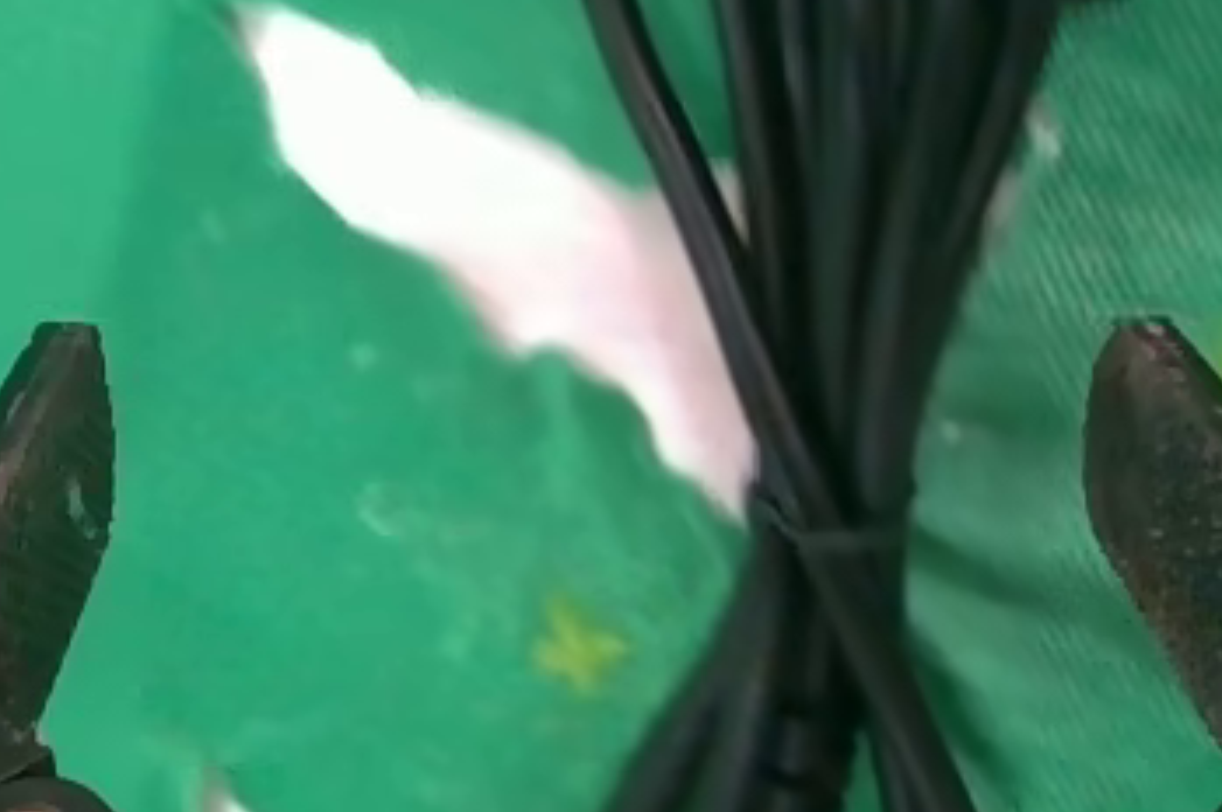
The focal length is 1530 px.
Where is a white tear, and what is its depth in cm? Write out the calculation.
Pixel: (509, 215)
Edges: (458, 295), (565, 152)
Size in the image = √((565 − 458)² + (295 − 152)²) = 179 px
Actual size ≈ 2.5 cm
Depth = focal length × actual size ÷ size in the image = 1530 × 2.5 ÷ 179 = 21.4 cm
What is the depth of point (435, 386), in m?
0.214
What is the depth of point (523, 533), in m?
0.214
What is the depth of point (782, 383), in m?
0.176
